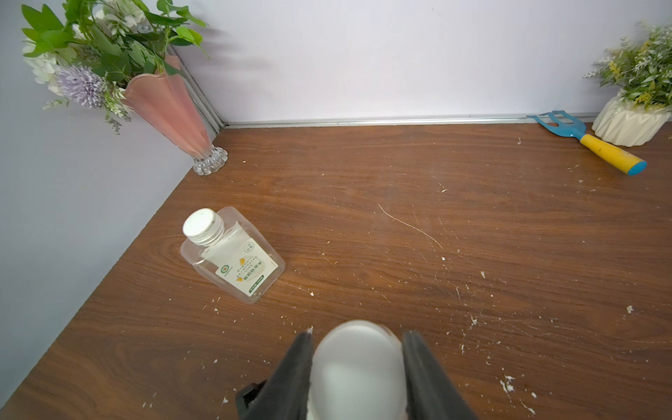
The distance between the lens and point (434, 308) is 34 cm.
The distance from the camera to the white bottle cap @ (357, 364) is 8 cm.
Along the camera's viewing axis, point (621, 180) is 41 cm out.
Seen from the camera, point (305, 257) lies at a depth of 42 cm.
Looking through the camera, point (450, 406) is about 6 cm away.
Measured in 3D, the distance from point (434, 308) to the white bottle cap @ (357, 364) is 29 cm.
Measured point to point, point (548, 354) and point (621, 180) are 34 cm apart.
In this image, the depth of point (247, 182) is roughly 58 cm.
